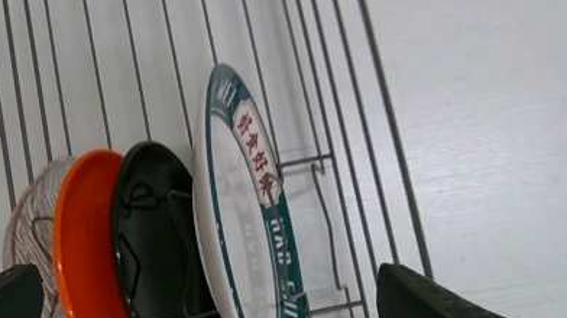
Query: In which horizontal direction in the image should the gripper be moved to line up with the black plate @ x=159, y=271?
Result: left
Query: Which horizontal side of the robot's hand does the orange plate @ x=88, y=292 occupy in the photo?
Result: left
